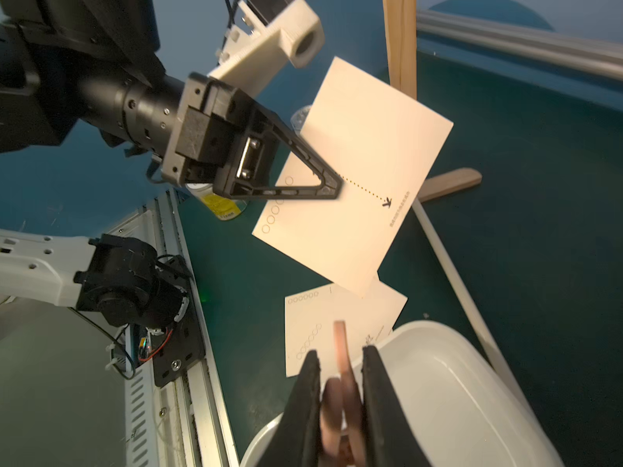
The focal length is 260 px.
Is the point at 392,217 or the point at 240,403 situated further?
the point at 240,403

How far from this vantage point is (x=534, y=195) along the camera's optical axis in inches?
14.17

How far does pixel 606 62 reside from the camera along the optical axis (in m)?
0.341

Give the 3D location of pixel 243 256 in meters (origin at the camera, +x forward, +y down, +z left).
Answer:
(0.480, 0.037, 0.117)

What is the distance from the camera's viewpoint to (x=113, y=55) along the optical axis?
0.180 m

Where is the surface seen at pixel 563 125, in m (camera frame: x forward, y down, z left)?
(0.403, -0.174, -0.436)

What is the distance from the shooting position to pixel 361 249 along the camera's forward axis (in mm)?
212

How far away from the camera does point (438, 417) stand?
26.9cm

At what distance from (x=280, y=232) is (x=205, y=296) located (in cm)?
29.9

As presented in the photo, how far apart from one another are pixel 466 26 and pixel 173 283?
2.423 feet

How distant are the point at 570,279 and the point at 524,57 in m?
0.403

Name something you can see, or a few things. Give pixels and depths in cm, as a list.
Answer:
- pink peg (339, 340): 9.9 cm

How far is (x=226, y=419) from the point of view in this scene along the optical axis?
1.127ft

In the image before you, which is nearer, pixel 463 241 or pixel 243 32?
pixel 243 32

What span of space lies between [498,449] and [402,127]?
0.290 m

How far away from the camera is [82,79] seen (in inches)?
7.50

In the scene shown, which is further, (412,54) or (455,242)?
(455,242)

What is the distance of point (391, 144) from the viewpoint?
195 mm
